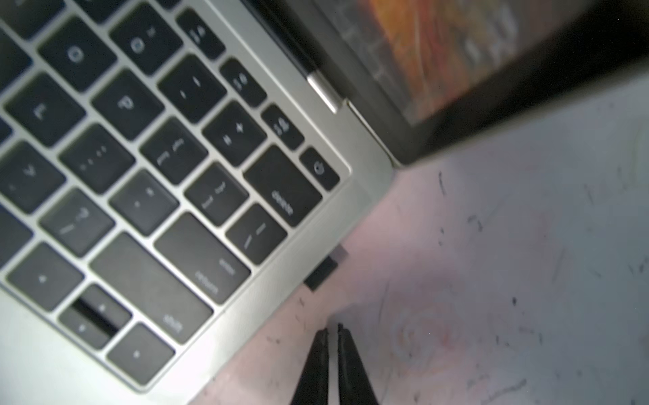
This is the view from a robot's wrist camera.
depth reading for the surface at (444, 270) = 109 mm.
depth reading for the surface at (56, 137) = 72 mm.
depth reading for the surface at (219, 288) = 86 mm.
